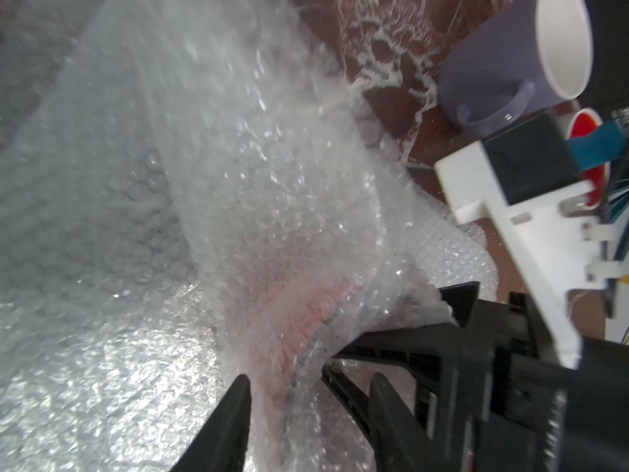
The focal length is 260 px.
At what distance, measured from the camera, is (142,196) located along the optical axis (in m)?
0.149

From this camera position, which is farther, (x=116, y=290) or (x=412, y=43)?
(x=412, y=43)

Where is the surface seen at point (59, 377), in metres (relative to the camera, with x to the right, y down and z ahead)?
(-0.126, 0.066, 0.128)

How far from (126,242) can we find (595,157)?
224 millimetres

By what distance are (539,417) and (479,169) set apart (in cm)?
8.9

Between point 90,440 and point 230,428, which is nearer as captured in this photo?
point 230,428

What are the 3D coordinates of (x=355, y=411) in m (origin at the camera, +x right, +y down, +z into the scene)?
(0.019, 0.078, 0.126)

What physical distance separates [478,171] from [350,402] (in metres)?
0.118

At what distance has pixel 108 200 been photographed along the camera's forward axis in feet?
0.466

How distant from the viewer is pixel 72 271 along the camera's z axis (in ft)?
0.432

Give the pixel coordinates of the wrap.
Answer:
[300, 323]

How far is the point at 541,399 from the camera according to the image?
0.086 metres

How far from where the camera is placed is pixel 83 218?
13.6cm

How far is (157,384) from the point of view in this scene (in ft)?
0.490

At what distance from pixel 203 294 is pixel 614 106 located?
0.587 metres

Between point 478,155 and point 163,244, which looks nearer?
point 478,155

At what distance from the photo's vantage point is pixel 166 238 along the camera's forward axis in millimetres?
154

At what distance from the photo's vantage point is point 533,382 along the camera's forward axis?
0.088m
